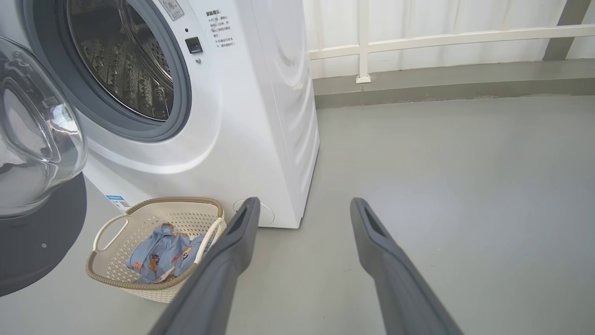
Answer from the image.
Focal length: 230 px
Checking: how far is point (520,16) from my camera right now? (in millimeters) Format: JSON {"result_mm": 881}
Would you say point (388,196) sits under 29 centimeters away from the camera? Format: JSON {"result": false}
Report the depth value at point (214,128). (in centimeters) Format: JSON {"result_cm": 43.0}
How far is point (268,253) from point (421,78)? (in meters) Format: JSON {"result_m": 1.038}
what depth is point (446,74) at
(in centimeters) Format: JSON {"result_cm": 107.1}
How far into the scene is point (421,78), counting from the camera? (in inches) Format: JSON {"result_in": 42.7}
